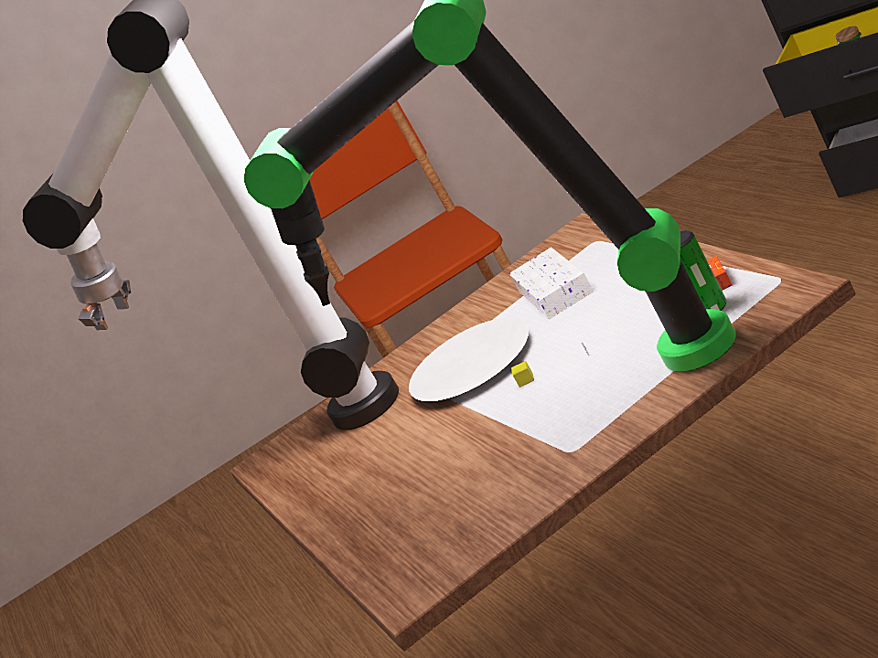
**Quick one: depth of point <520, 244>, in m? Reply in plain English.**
From the look of it, point <520, 244> is 4.88 meters from the camera.

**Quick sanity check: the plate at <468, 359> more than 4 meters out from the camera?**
No

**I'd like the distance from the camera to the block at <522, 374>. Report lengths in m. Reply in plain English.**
Looking through the camera, the block at <522, 374> is about 2.42 meters away.

